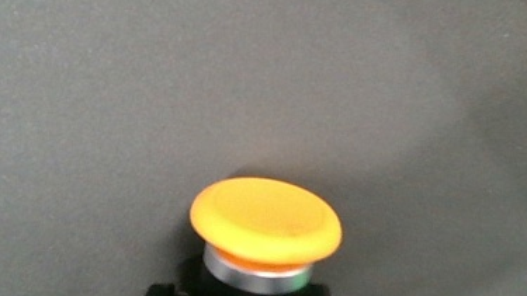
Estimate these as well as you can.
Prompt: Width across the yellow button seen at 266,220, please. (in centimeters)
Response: The yellow button seen at 266,220: about 3.9 centimetres.

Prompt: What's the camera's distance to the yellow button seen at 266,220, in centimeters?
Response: Maybe 13.6 centimetres.

